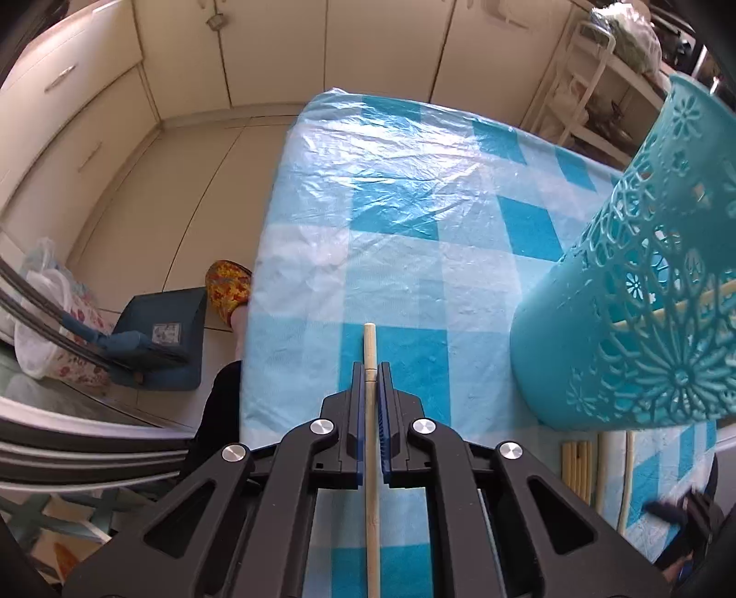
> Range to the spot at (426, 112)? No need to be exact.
23 cm
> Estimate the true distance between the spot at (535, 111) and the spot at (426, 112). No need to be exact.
88 cm
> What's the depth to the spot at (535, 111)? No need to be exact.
71 cm
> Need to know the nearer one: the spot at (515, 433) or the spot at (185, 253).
The spot at (515, 433)
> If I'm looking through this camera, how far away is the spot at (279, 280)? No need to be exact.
15 cm
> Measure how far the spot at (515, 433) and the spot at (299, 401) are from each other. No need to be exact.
11 cm
